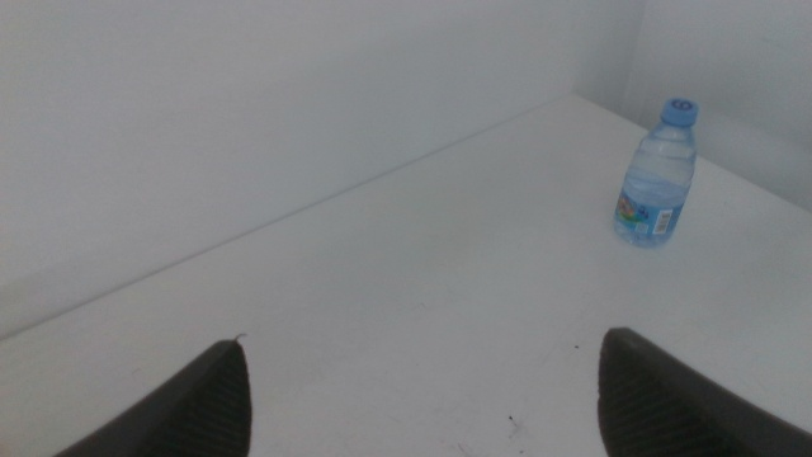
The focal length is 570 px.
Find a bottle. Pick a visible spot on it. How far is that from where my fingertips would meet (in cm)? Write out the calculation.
Where the fingertips would meet: pixel (424, 378), depth ≈ 11.9 cm
Bottle: pixel (657, 177), depth ≈ 57.0 cm
Forward = object depth - fingertip depth = 57.0 - 11.9 = 45.1 cm
Right of the fingertips ≈ 24.5 cm
Down from the fingertips ≈ -8.2 cm
Straight-line distance = √(forward² + right² + down²) = √(45.1² + 24.5² + (-8.2)²) = 52.0 cm
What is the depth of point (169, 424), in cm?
8.4
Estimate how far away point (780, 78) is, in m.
0.762
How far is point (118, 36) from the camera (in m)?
0.491
